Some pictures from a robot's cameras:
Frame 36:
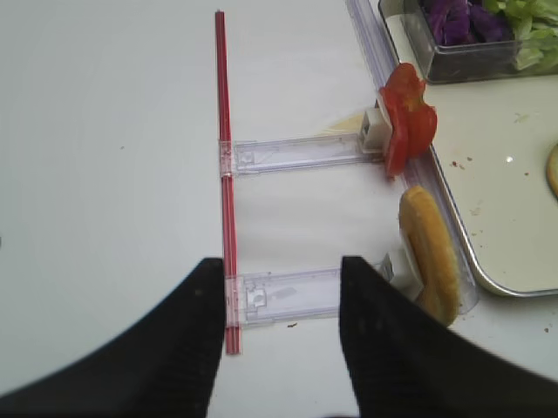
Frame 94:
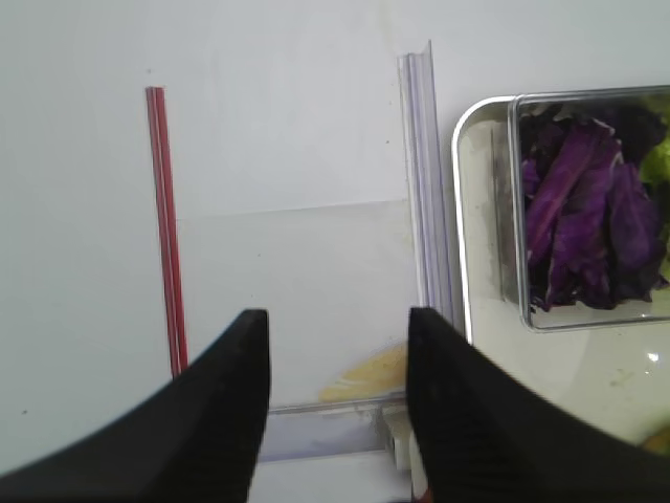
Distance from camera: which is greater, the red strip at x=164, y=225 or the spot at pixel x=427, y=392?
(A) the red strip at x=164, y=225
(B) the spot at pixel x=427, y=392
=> (A) the red strip at x=164, y=225
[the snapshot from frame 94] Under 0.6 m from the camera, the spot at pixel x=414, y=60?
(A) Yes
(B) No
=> (A) Yes
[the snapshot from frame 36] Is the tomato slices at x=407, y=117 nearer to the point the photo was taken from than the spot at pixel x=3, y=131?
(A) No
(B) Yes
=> (B) Yes
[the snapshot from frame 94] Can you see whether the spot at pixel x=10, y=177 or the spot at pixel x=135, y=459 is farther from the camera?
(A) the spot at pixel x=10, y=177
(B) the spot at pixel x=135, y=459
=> (A) the spot at pixel x=10, y=177
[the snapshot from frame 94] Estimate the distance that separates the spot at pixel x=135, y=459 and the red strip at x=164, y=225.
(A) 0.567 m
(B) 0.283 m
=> (B) 0.283 m
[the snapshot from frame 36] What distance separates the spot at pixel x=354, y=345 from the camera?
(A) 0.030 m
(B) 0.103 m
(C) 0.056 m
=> (B) 0.103 m
